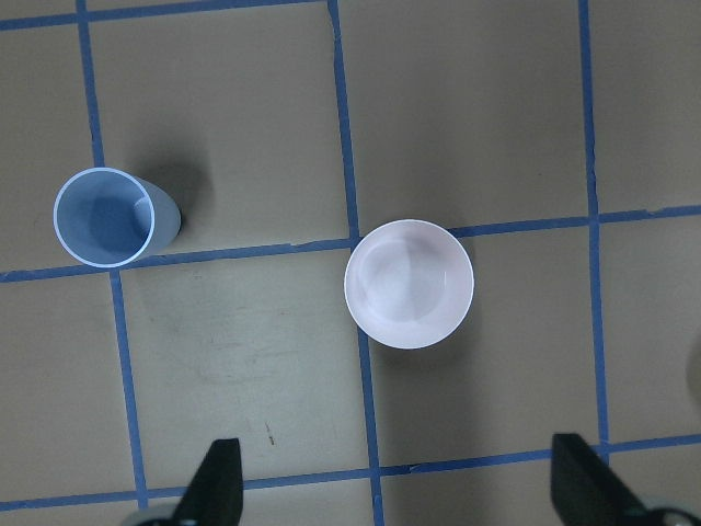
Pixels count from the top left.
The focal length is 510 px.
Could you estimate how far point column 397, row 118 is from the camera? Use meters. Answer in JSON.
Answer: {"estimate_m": 0.498}
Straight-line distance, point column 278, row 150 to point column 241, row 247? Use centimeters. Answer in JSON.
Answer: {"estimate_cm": 10.2}
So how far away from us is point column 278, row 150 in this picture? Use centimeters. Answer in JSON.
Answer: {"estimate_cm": 49.9}
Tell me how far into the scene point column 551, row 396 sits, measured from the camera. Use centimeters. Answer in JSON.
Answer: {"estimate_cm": 52.4}
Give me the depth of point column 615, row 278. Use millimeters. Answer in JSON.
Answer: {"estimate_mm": 515}
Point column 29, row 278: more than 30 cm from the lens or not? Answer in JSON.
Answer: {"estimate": true}
